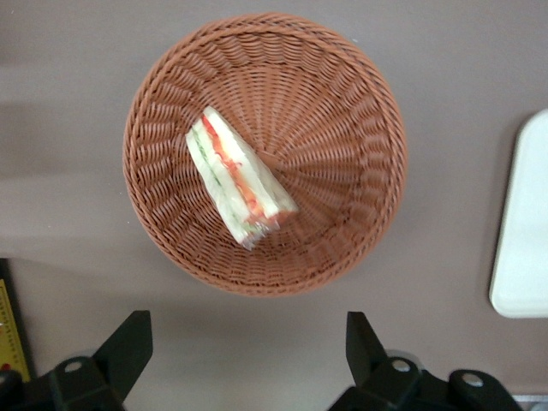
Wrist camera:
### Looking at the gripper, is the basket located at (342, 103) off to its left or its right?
Right

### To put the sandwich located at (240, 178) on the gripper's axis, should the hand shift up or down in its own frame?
Up

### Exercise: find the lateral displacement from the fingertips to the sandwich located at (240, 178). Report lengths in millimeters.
Left 20mm

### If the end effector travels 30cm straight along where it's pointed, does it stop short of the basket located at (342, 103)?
No

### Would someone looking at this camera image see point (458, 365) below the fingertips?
Yes

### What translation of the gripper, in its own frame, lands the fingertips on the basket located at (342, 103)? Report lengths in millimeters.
Right 87mm, up 134mm, forward 225mm

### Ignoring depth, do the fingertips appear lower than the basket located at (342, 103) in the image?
Yes

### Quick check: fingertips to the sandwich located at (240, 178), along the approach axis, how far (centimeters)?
Approx. 14.7cm

